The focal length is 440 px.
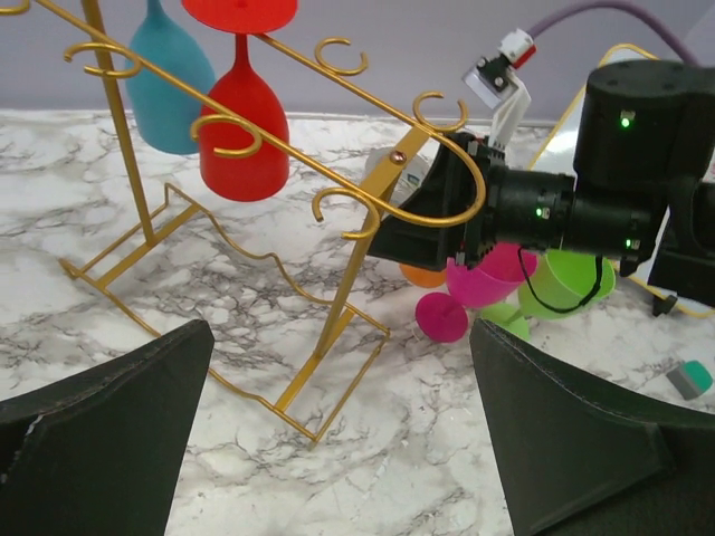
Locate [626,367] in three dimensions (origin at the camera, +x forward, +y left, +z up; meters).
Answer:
(0.626, -0.382, -0.136)

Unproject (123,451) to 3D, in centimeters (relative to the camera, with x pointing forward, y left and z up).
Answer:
(9.3, 5.1, -3.8)

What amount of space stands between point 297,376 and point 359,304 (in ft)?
0.430

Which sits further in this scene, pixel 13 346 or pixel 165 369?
pixel 13 346

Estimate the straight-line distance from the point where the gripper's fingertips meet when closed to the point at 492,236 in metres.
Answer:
0.212

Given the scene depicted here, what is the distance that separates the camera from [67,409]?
2.99 inches

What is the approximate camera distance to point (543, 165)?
695 millimetres

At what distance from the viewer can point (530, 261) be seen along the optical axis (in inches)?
18.22

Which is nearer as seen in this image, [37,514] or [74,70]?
[37,514]

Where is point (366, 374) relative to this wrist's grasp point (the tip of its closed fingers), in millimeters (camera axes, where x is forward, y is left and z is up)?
(382, -14, -104)

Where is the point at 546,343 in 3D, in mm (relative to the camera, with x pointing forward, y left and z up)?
(616, -262, -99)

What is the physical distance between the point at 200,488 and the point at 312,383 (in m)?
0.155

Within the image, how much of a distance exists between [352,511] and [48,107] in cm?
68.8

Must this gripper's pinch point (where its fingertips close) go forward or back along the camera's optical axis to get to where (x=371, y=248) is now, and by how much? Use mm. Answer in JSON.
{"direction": "forward", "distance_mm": 212}

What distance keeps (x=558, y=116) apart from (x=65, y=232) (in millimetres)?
902

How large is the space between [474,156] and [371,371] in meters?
0.314

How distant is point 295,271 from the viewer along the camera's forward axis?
22.86 inches

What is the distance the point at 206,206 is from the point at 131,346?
0.702ft

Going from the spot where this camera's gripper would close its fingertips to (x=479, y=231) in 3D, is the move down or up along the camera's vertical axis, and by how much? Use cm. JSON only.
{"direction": "up", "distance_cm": 4.9}

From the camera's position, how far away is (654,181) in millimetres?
260

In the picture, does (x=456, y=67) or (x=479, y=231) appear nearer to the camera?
(x=479, y=231)

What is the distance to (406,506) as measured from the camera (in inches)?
18.37

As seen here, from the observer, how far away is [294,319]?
0.545 m

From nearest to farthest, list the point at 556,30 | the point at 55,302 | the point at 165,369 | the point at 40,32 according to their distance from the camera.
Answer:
the point at 165,369 < the point at 55,302 < the point at 40,32 < the point at 556,30

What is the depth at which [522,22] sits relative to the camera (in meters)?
0.687

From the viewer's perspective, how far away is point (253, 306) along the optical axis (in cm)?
54.2

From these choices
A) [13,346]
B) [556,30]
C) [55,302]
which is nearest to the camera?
[13,346]
